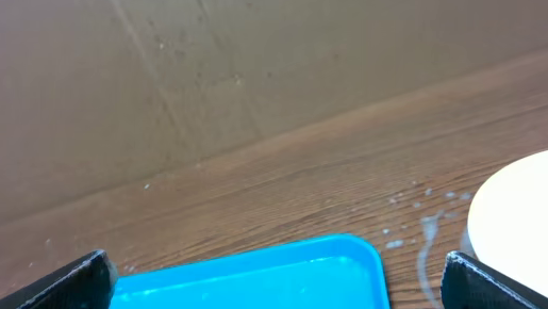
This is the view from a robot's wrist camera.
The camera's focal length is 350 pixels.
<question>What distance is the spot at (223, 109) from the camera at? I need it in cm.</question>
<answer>64.1 centimeters</answer>
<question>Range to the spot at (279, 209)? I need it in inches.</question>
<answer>17.5 inches</answer>
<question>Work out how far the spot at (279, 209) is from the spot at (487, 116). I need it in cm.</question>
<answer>28.8 centimeters</answer>
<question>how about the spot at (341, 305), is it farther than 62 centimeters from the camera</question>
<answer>nope</answer>
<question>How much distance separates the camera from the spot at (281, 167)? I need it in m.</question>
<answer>0.532 meters</answer>
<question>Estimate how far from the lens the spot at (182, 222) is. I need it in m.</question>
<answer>0.511 meters</answer>
